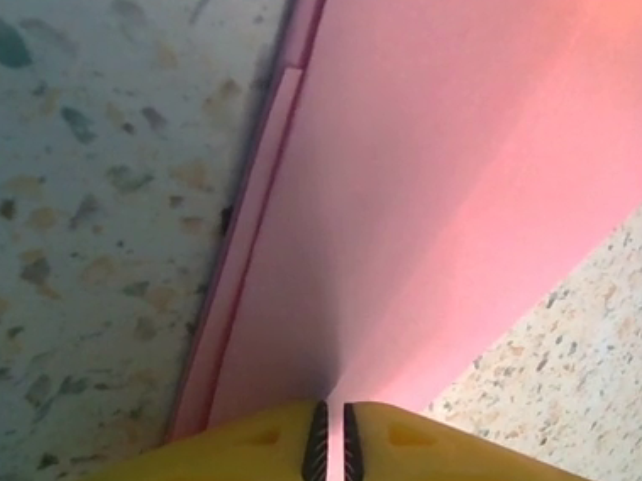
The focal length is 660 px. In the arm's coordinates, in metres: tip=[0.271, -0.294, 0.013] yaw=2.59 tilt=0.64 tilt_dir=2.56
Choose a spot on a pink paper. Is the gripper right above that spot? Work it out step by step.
Pink paper: at (459, 107)
Spot straight below the gripper: (318, 417)
Gap right in the image ≈ 0.023 m
Gap up in the image ≈ 0.043 m
Image right, in the arm's axes = (cos(yaw), sin(yaw)) = (cos(2.59), sin(2.59)) = (-0.852, 0.524)
Image up, in the arm's axes = (-sin(yaw), cos(yaw)) = (-0.524, -0.852)
Move = gap right × image right + gap up × image up = 0.023 × (-0.852, 0.524) + 0.043 × (-0.524, -0.852) = (-0.042, -0.025) m
New position = tip + move = (0.271, -0.294) + (-0.042, -0.025) = (0.229, -0.319) m
Distance to move = √((-0.042)² + (-0.025)²) = 0.049 m
Lined up (within 0.02 m)? 0.049 ≥ 0.02, so no
